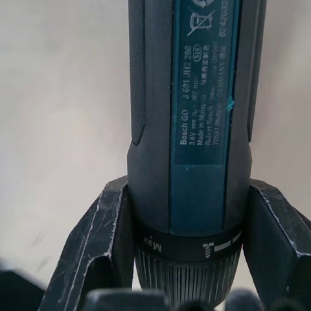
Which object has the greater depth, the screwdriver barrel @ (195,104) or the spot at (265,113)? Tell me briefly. The spot at (265,113).
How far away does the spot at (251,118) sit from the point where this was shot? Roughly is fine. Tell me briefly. I'd estimate 0.07 meters.
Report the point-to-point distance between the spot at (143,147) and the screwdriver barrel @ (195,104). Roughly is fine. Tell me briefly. My estimate is 0.02 meters.
